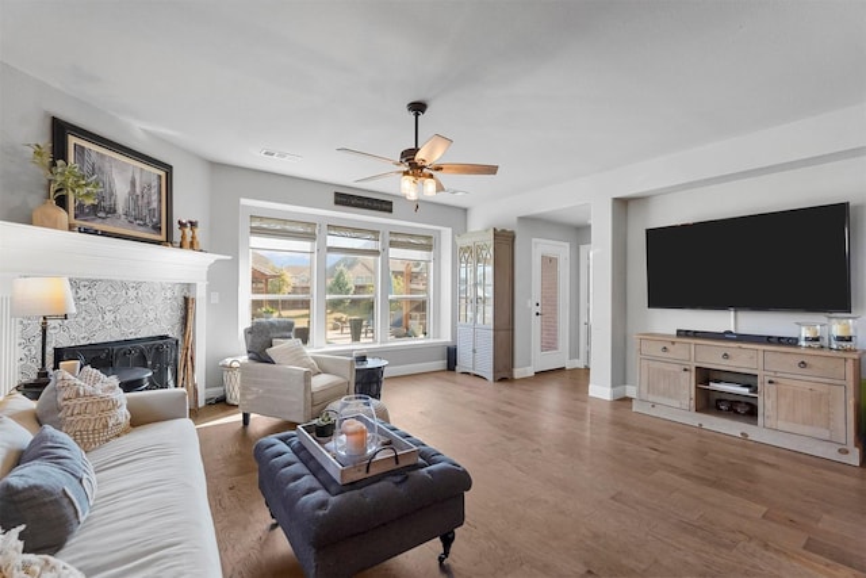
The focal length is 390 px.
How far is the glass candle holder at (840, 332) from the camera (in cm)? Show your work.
Edges: (842, 314), (842, 350)
Real size ~ 27.4 cm
Size in pixels = 350 - 314 = 36 px
Depth = focal length * real size / size in pixels = 390 * 27.4 / 36 = 296.8 cm
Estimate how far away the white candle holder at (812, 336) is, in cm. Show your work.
Edges: (798, 337), (825, 337)
Real size ~ 22.3 cm
Size in pixels = 825 - 798 = 27 px
Depth = focal length * real size / size in pixels = 390 * 22.3 / 27 = 322.1 cm
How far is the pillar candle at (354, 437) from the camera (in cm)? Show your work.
Edges: (353, 418), (353, 454)
Real size ~ 16.3 cm
Size in pixels = 454 - 418 = 36 px
Depth = focal length * real size / size in pixels = 390 * 16.3 / 36 = 176.6 cm
